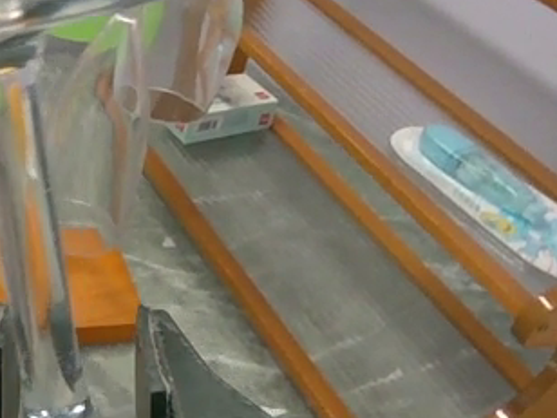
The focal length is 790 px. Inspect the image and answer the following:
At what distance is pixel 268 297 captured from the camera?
2.095 feet

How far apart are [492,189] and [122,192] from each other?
24.8cm

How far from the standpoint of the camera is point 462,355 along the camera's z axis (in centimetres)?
66.2

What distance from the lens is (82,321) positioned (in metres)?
0.53

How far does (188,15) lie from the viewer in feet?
1.47

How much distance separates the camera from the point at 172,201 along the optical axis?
2.223ft

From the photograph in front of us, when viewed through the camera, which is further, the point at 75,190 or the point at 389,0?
the point at 389,0

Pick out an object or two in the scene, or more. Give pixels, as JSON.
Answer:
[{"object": "thin stem", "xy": [40, 234]}]

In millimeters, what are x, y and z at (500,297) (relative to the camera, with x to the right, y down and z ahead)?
(119, 49, 466)

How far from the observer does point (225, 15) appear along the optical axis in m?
0.46

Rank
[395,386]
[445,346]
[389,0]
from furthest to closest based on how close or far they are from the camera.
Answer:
[389,0]
[445,346]
[395,386]

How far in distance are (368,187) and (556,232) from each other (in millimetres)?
259

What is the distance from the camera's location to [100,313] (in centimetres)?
53.7

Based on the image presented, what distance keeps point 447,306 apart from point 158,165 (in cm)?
27.2

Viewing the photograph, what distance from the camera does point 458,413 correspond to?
608mm

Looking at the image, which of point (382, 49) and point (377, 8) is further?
point (377, 8)

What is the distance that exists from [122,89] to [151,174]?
317 millimetres

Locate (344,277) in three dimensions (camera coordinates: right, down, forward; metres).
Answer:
(0.053, 0.059, 0.692)
